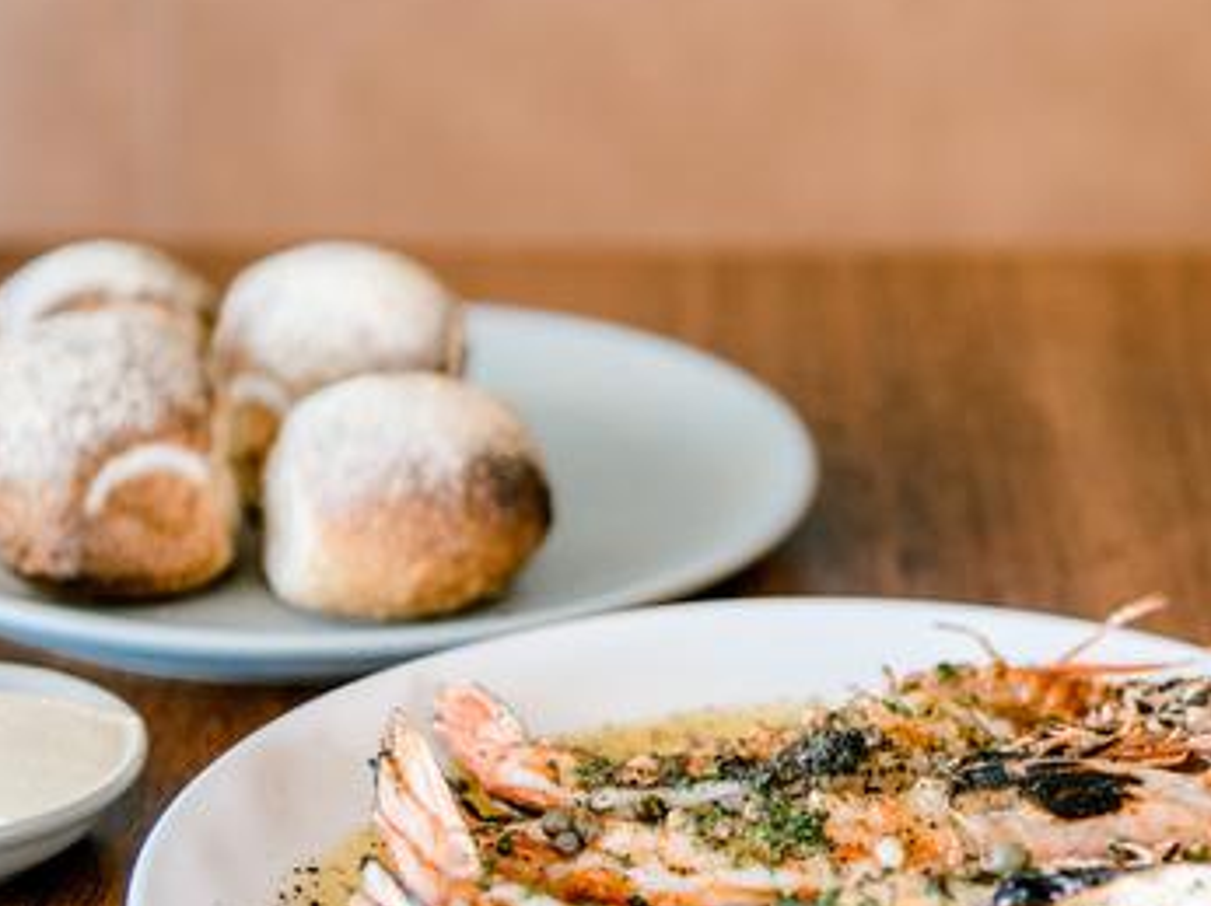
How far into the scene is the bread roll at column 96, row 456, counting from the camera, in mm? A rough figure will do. 852
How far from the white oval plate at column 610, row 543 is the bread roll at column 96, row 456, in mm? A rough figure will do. 118
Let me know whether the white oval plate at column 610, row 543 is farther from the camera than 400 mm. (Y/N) Y.
